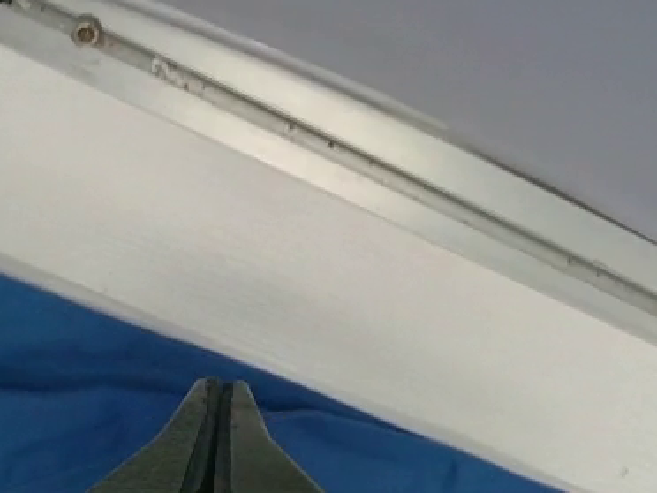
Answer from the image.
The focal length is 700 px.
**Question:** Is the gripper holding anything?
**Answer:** It doesn't appear to be holding anything, as its dark fingers look closed together with nothing visible between them.

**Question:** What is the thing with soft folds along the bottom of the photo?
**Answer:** It looks like a piece of blue fabric.

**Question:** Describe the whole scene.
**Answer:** A wide white band runs diagonally across the view, with a shiny metal strip with a groove along its upper side and a plain grey surface beyond that. Blue cloth lies below the white band. The tips of a dark gripper reach in from the bottom edge, over the cloth.

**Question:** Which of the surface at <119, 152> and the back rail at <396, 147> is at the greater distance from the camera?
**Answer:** The back rail at <396, 147>.

